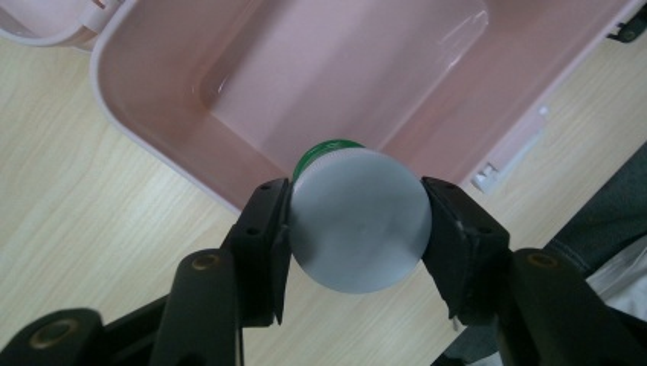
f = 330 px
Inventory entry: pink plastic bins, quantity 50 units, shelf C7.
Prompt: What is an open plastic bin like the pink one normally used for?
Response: It's normally used for storing or carrying things.

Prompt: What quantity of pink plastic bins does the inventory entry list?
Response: 50 units.

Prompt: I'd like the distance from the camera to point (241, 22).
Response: 0.243 m

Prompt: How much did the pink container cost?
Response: I can't tell the pink container's price from the photo.

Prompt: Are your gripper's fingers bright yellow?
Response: No, the gripper's fingers are black.

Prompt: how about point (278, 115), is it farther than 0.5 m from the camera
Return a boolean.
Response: false

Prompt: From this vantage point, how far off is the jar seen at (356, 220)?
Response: 0.091 m

